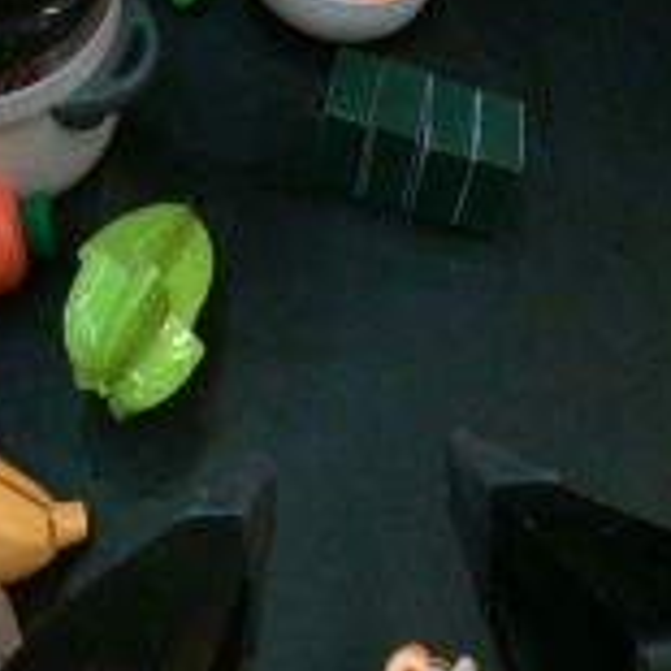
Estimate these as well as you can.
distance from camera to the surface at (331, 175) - 13 inches
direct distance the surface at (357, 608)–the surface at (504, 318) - 5 inches
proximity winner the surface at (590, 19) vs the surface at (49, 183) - The surface at (49, 183)
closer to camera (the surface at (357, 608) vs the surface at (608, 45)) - The surface at (357, 608)
